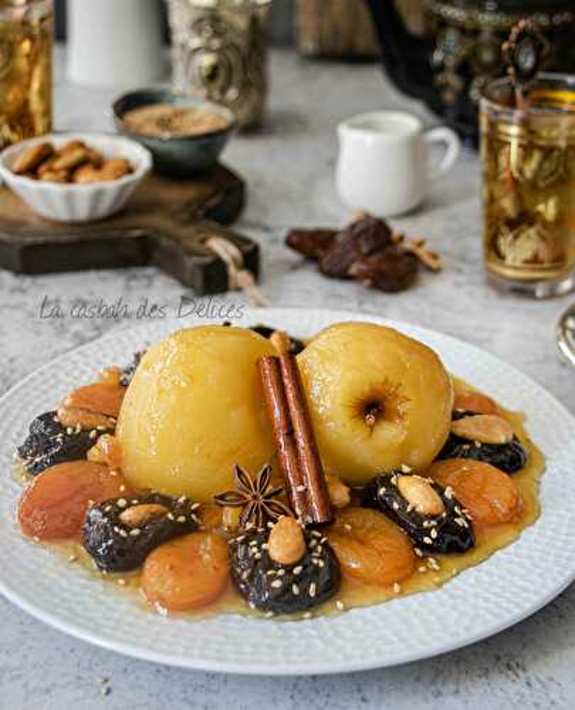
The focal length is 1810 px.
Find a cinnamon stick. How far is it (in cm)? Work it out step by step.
Position in the image: (305, 442)
Edge pixels: (286, 354), (324, 521)
Apparent size = √((324 - 286)² + (521 - 354)²) = 171 px
Physical size ≈ 7.5 cm
Distance from the camera = focal length × physical size / apparent size = 1810 × 7.5 / 171 = 79.4 cm
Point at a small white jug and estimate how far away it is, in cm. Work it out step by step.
Position in the image: (389, 161)
Edge pixels: (337, 181), (456, 135)
Apparent size = √((456 - 337)² + (181 - 135)²) = 128 px
Physical size ≈ 8.3 cm
Distance from the camera = focal length × physical size / apparent size = 1810 × 8.3 / 128 = 117.4 cm
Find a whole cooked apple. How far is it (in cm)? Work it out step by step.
Position in the image: (196, 412)
Edge pixels: (158, 490), (236, 328)
Apparent size = √((236 - 158)² + (490 - 328)²) = 180 px
Physical size ≈ 7.9 cm
Distance from the camera = focal length × physical size / apparent size = 1810 × 7.9 / 180 = 79.4 cm
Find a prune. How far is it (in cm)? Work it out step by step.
Position in the image: (135, 528)
Edge pixels: (84, 547), (196, 506)
Apparent size = √((196 - 84)² + (547 - 506)²) = 119 px
Physical size ≈ 5.0 cm
Distance from the camera = focal length × physical size / apparent size = 1810 × 5.0 / 119 = 76.1 cm
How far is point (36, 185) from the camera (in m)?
1.063
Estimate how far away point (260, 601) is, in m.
0.741
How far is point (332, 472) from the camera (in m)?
0.811
